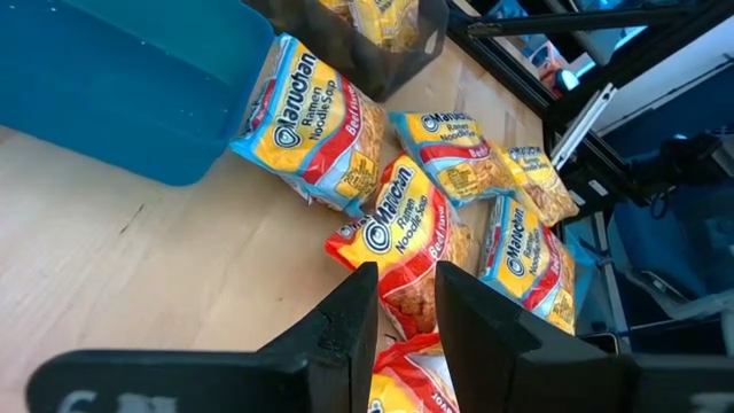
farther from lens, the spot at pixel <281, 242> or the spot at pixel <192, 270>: The spot at pixel <281, 242>
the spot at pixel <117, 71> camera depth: 25.4 centimetres
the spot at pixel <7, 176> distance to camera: 19.6 centimetres
